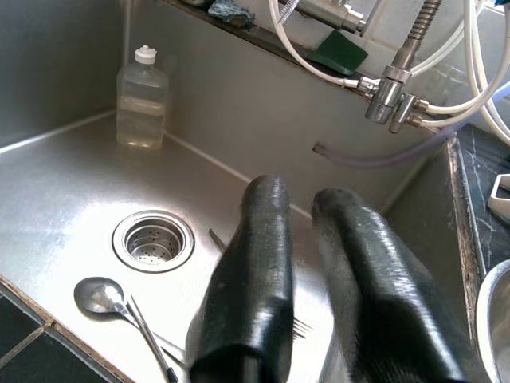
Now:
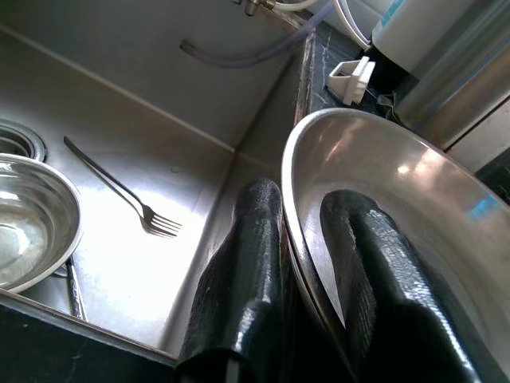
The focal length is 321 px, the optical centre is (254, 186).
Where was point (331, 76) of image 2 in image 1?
[495, 197]
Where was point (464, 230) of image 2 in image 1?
out of view
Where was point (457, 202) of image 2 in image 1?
out of view
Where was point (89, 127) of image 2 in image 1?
[228, 219]
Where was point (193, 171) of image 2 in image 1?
[318, 267]
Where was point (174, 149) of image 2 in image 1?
[300, 242]
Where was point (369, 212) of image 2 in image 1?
on the gripper
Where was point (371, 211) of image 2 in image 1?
on the gripper
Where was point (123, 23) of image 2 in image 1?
[264, 130]
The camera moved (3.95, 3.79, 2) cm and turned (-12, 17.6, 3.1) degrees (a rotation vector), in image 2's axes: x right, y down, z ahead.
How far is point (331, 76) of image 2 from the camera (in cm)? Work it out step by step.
Same point in image 1: (495, 197)
Lens distortion: small
Corrected for the turn = (495, 197) rotated by (12, -17.6, -3.1) degrees = (367, 123)
Shift in y = 123 - 76 = 47 px
Pixels from centre = 123 - 186 = -63 px
Depth = (focal length * move down - pixels from centre * move ahead) / shift = (321 * 3.79 - (-63) * 2) / 47 = (1216.59 - (-126)) / 47 = 1342.59 / 47 = 28.6 cm
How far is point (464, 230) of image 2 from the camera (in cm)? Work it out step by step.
Same point in image 1: out of view, so can't triangulate
Depth by eye: about 19.7 cm
